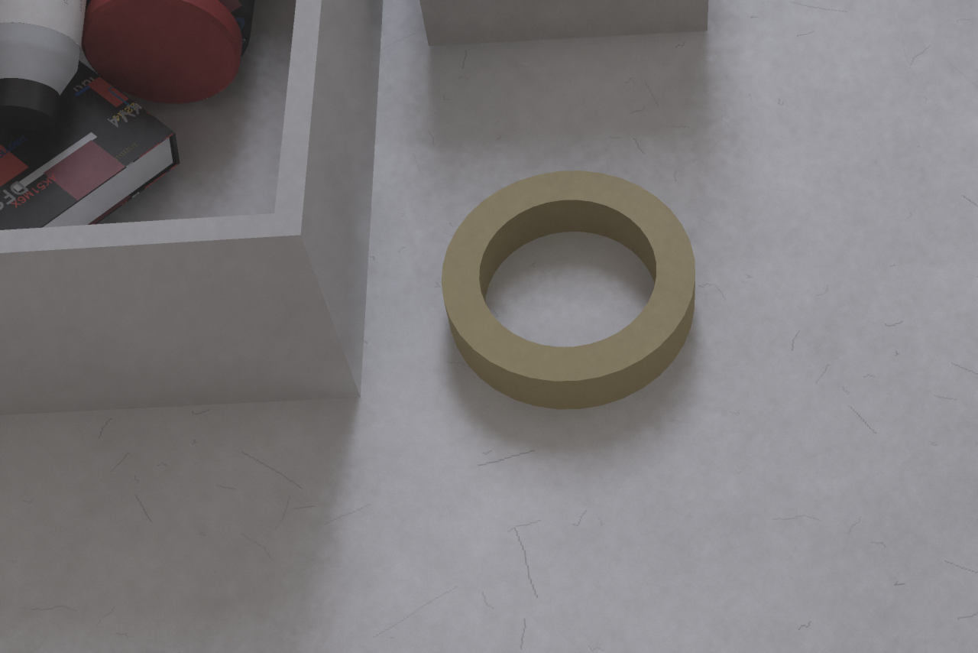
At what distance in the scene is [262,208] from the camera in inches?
26.42

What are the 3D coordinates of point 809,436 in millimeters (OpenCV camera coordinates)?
(131, 45, 582)

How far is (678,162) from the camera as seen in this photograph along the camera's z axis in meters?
0.66

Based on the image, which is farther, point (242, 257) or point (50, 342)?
point (50, 342)

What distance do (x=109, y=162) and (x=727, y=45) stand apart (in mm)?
301

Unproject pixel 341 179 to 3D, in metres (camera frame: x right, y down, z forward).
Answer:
(-0.062, -0.062, 0.597)

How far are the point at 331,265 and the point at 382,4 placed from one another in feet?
0.73

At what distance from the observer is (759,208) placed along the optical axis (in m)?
0.65

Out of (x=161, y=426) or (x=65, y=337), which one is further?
(x=161, y=426)

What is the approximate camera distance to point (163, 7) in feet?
2.13

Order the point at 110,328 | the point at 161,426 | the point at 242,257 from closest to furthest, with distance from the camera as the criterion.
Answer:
the point at 242,257 < the point at 110,328 < the point at 161,426

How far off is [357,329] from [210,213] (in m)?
0.11

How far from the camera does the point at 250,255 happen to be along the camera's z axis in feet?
1.72

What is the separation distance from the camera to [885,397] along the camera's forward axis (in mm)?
588

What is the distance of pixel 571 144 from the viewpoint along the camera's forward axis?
67.6 centimetres

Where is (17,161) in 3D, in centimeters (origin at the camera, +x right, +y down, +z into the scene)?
(-21.4, -7.5, 64.6)

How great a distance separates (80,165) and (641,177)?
257mm

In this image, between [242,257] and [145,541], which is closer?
[242,257]

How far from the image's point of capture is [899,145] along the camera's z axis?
655 millimetres

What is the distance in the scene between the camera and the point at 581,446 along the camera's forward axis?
1.937 feet

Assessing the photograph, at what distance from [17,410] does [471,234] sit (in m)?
0.21

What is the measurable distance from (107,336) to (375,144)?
0.18 meters

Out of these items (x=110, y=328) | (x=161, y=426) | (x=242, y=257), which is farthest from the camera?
(x=161, y=426)
